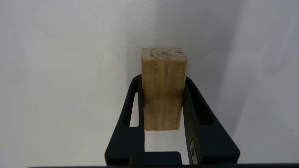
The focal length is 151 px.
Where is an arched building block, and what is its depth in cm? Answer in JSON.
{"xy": [163, 88], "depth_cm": 10.2}
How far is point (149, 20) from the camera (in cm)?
11.6
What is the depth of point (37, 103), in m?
0.158
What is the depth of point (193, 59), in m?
0.126
